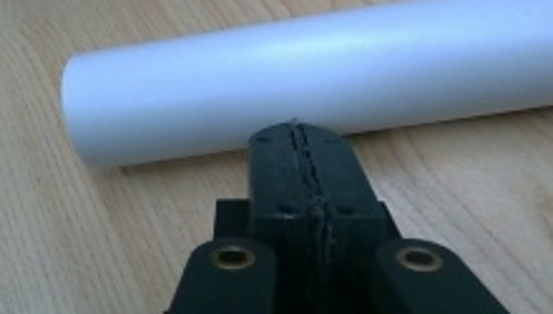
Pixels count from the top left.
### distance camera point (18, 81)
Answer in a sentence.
Point (18, 81) appears at a camera distance of 0.142 m.

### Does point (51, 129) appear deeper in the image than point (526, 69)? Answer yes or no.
yes

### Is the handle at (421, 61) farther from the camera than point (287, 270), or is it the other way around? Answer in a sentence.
Comparing how far the handle at (421, 61) and point (287, 270) are from the camera, the farther is the handle at (421, 61).

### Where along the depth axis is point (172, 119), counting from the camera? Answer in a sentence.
Point (172, 119) sits 0.110 m from the camera.

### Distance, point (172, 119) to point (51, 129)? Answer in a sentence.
In the real scene, point (172, 119) and point (51, 129) are separated by 0.041 m, point to point.

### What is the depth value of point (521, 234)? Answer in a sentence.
Point (521, 234) lies at roughly 0.104 m from the camera.

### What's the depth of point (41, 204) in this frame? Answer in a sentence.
The depth of point (41, 204) is 0.124 m.

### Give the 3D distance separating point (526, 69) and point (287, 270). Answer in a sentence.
Measured point to point, point (526, 69) and point (287, 270) are 0.059 m apart.

